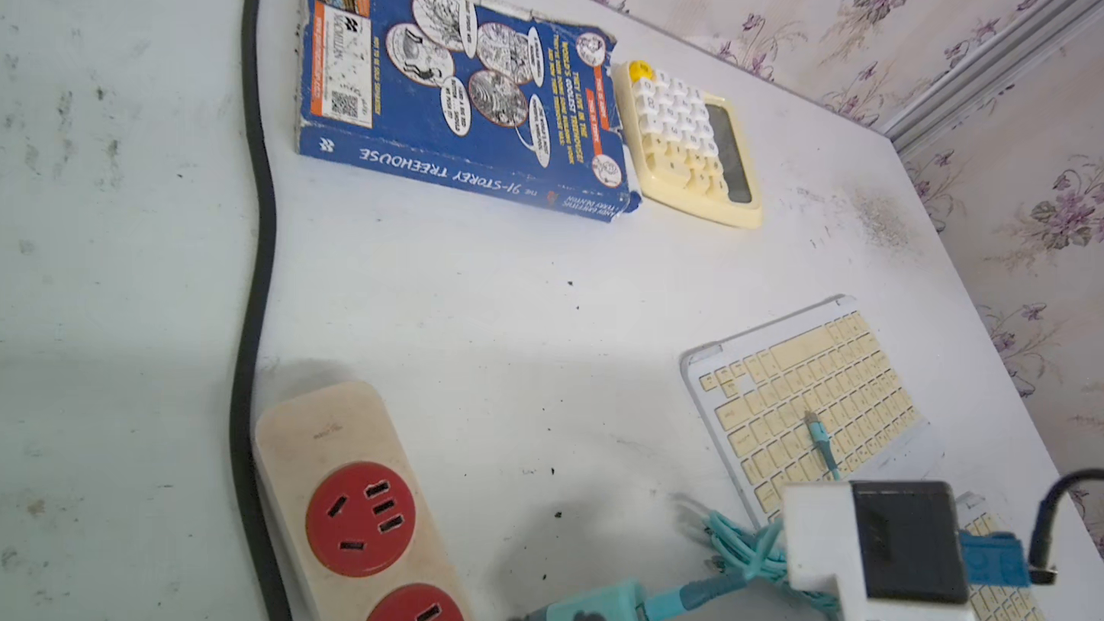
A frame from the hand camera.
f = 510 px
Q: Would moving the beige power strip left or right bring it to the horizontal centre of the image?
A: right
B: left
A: A
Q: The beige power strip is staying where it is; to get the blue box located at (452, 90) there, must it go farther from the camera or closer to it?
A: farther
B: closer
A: B
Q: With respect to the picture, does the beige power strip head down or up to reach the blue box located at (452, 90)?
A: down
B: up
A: B
